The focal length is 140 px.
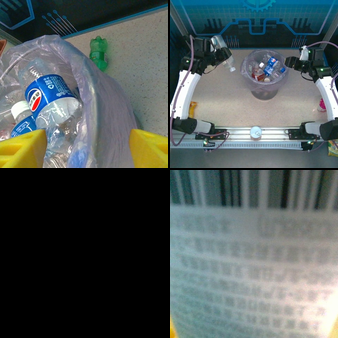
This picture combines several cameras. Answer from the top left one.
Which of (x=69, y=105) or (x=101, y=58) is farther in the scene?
(x=101, y=58)

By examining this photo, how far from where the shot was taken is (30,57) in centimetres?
24.4

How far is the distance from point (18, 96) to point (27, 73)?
11.7cm

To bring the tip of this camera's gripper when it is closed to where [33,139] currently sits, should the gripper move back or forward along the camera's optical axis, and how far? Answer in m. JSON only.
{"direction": "back", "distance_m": 0.018}

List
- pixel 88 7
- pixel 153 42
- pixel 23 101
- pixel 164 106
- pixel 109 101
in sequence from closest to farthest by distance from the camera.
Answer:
pixel 109 101 → pixel 23 101 → pixel 164 106 → pixel 153 42 → pixel 88 7

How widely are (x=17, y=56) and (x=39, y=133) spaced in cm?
20.3

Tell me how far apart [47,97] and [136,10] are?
0.49m

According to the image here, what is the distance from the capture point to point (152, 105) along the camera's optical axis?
34.9 cm

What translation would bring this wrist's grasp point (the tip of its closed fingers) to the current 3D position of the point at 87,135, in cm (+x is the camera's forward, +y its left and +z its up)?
(2.2, 0.0, -0.8)

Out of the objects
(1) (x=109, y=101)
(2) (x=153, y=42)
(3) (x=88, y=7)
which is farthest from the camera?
(3) (x=88, y=7)

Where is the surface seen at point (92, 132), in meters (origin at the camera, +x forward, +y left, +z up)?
(0.110, -0.007, -0.039)

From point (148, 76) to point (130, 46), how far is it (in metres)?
0.13

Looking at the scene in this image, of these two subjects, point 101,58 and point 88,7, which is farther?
point 88,7

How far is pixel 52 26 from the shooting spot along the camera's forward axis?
66.1 centimetres

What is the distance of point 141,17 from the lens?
0.46 m

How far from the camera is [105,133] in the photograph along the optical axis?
0.11 metres

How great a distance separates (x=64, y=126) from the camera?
0.473 ft

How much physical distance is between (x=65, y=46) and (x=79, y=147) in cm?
11.3

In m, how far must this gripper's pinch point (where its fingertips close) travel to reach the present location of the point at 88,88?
0.05

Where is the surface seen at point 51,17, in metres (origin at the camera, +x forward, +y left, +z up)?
(0.609, 0.143, 0.294)

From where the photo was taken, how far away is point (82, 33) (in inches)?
25.01

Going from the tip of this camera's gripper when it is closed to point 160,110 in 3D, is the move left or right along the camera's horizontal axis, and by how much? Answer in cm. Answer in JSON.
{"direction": "right", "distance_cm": 18.8}

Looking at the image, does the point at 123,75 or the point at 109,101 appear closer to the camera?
the point at 109,101

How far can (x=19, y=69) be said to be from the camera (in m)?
0.26

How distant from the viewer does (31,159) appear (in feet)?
0.23

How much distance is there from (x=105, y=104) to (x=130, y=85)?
1.004ft

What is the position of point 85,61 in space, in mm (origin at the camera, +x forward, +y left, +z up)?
(141, -2, 24)
